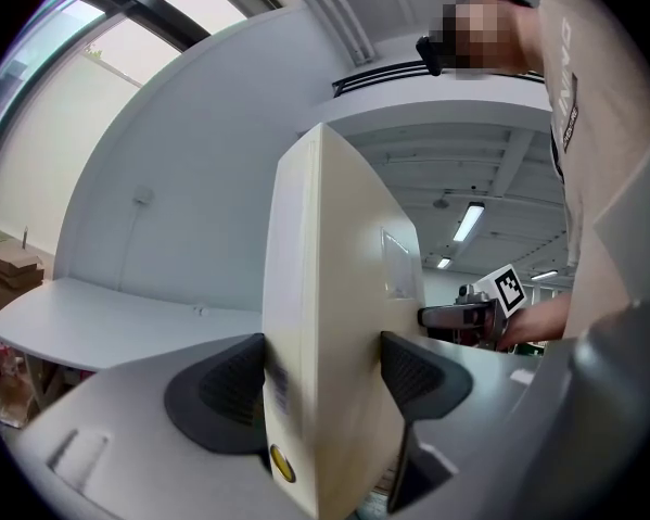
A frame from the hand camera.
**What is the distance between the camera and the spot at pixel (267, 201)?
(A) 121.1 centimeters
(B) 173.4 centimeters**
(A)

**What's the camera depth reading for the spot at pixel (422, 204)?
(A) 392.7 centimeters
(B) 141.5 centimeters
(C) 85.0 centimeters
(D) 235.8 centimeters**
(D)

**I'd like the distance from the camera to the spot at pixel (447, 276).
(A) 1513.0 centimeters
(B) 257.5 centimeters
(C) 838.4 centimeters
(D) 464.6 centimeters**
(D)

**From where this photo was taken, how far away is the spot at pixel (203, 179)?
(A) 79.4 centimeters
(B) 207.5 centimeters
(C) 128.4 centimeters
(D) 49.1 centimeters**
(A)

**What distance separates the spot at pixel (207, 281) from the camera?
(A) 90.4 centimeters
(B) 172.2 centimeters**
(A)

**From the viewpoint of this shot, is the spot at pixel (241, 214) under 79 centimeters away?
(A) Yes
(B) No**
(B)

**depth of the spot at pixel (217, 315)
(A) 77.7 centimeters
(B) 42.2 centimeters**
(A)

